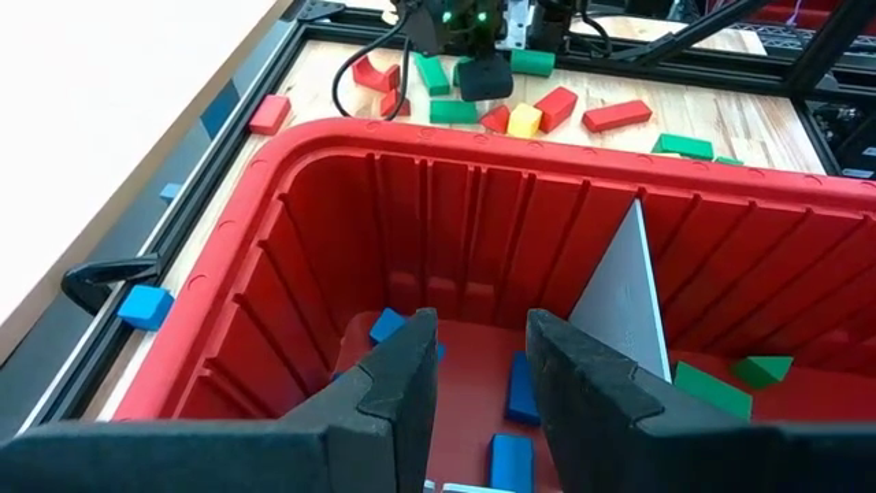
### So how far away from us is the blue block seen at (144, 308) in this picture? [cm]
Approx. 37.6 cm

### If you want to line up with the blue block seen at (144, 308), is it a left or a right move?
Left

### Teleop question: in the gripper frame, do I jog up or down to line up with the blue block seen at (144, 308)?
Down

